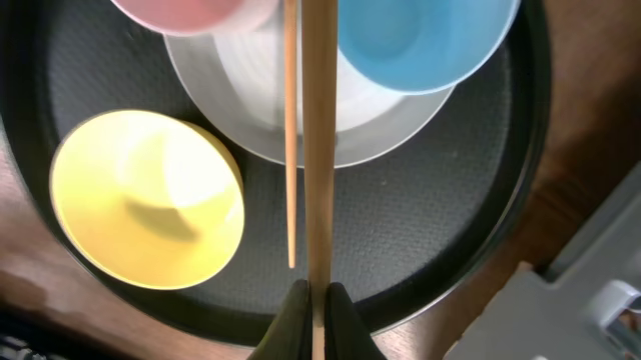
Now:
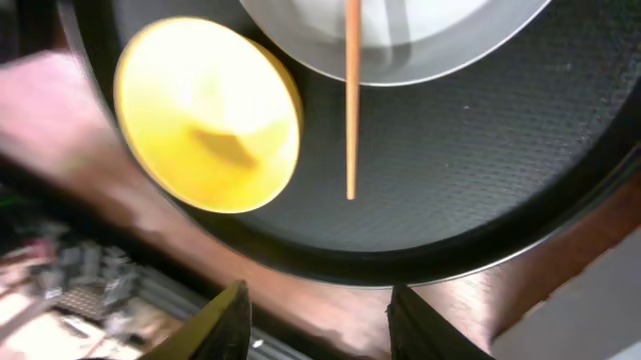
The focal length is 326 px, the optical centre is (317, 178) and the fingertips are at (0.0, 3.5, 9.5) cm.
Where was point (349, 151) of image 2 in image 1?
[290, 223]
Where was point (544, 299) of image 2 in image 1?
[458, 339]
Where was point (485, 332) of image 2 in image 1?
out of view
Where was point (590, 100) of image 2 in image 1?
[472, 178]
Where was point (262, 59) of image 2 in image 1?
[205, 142]
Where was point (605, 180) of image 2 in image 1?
[489, 237]
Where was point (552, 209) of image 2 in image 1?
[456, 263]
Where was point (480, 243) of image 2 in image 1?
[403, 295]
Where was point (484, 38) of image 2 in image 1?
[395, 132]
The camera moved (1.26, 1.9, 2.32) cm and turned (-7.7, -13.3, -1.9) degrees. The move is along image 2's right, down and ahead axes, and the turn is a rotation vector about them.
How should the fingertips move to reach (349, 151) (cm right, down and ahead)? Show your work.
Match in image 1: (290, 223)
Lens distortion: small
Without the rotation = (290, 223) rotated by (7.7, 13.3, 1.9) degrees = (365, 179)
Disparity in y = 179 - 151 = 28 px
Pixels from centre = 179 - 178 = 1 px
Depth = (focal length · move down - pixels from centre · move ahead) / disparity = (326 · 1.9 - 1 · 2.32) / 28 = (619.4 - 2.32) / 28 = 617.08 / 28 = 22.0 cm
Right of the camera = (x - centre x) · depth / focal length = (349 - 317) · 22.0 / 326 = 2.2 cm
Down from the camera = (y - centre y) · depth / focal length = (151 - 178) · 22.0 / 326 = -1.8 cm
Offset = (right, down, depth) - fingertips = (2.2, -1.8, 22.0) - (0.0, 3.5, 9.5) = (2.2, -5.3, 12.5) cm
Would the fingertips close on that exact spot? no
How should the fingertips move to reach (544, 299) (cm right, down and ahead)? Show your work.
Match in image 1: (458, 339)
Lens distortion: small
Without the rotation = (458, 339) rotated by (7.7, 13.3, 1.9) degrees = (542, 311)
Disparity in y = 311 - 299 = 12 px
Pixels from centre = 311 - 178 = 133 px
Depth = (focal length · move down - pixels from centre · move ahead) / disparity = (326 · 1.9 - 133 · 2.32) / 12 = (619.4 - 308.56) / 12 = 310.84 / 12 = 25.9 cm
Right of the camera ≈ 18.3 cm
Down from the camera ≈ 9.7 cm
Offset = (right, down, depth) - fingertips = (18.3, 9.7, 25.9) - (0.0, 3.5, 9.5) = (18.3, 6.2, 16.4) cm
Would the fingertips close on that exact spot? no
